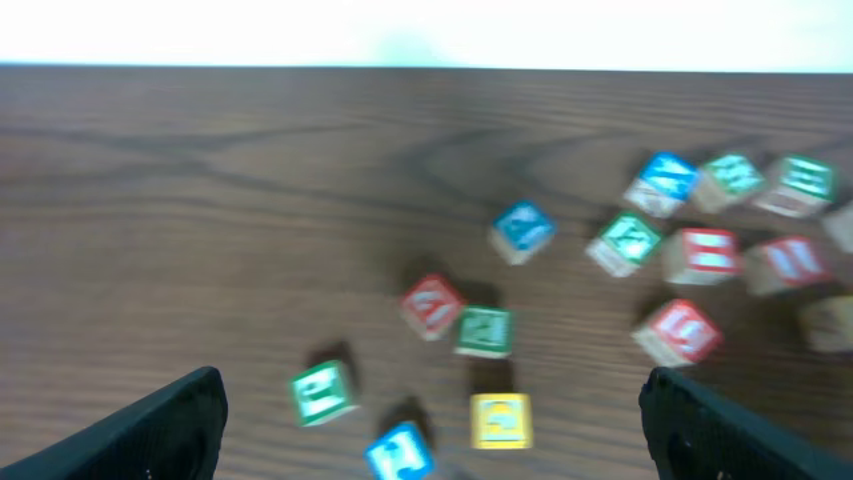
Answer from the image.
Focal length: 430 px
- Depth to the plain-faced cube at [523, 231], please. Give it in cm.
- About 30 cm.
- How wide does the red-edged cube at [433, 304] measure, in cm?
- About 4 cm.
- Hey, how wide's the block at [501, 428], in cm?
- About 3 cm.
